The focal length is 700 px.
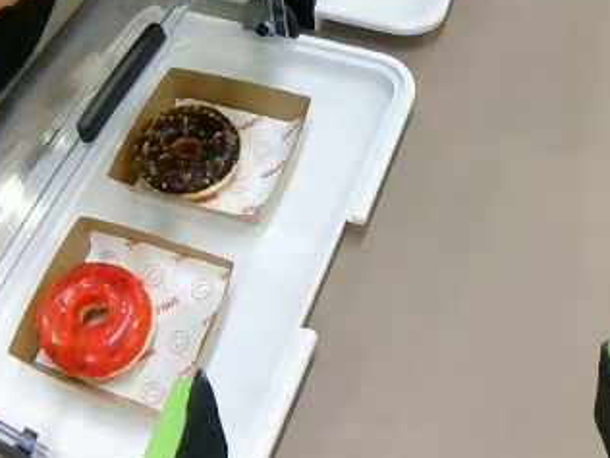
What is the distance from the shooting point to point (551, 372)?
0.507 m

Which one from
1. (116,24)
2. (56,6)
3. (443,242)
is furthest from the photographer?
(56,6)

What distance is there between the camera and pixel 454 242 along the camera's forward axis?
0.569 meters

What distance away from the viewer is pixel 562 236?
56.3cm

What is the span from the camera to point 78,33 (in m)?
0.458

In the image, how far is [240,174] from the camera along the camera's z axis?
60.7 centimetres

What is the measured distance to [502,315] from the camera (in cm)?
53.3

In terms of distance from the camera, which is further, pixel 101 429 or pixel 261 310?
pixel 261 310

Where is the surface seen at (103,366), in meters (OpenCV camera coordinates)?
(-0.149, 0.103, 0.499)

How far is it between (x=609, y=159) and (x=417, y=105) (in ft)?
0.612

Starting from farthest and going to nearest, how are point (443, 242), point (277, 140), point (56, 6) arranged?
point (56, 6)
point (277, 140)
point (443, 242)

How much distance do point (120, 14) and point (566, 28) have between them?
0.469m

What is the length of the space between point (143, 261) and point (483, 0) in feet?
1.472

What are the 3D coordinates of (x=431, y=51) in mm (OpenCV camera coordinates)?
(126, -177, 677)

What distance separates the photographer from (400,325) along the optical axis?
21.07 inches

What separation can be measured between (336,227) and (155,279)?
0.498 ft

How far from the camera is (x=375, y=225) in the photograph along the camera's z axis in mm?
582

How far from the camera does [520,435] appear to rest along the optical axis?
485mm

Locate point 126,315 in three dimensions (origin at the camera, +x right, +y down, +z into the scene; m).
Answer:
(-0.135, 0.066, 0.516)

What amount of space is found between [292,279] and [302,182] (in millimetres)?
92

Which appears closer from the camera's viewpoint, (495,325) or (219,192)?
(495,325)

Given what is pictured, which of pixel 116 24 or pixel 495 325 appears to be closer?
pixel 116 24

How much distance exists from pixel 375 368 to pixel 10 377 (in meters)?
0.285
